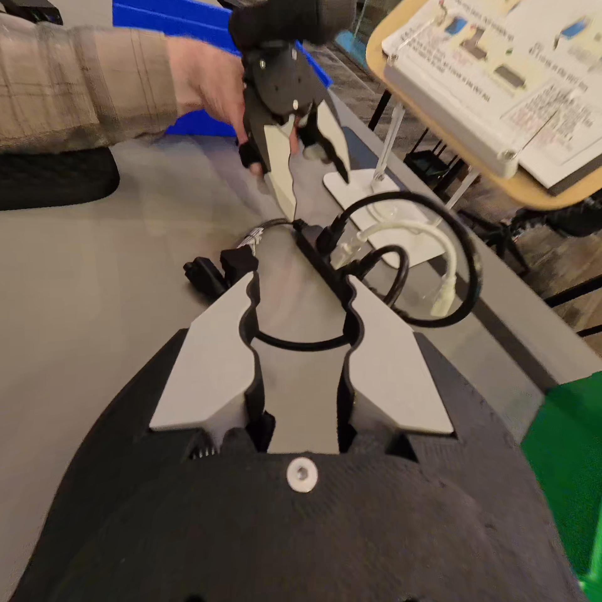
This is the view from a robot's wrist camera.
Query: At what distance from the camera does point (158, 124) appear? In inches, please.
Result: 11 inches
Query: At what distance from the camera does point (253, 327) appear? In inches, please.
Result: 4 inches
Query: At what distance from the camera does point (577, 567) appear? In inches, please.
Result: 6 inches
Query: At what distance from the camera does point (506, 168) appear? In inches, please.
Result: 10 inches
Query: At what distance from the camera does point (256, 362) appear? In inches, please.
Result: 3 inches
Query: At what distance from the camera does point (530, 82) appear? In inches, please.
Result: 11 inches
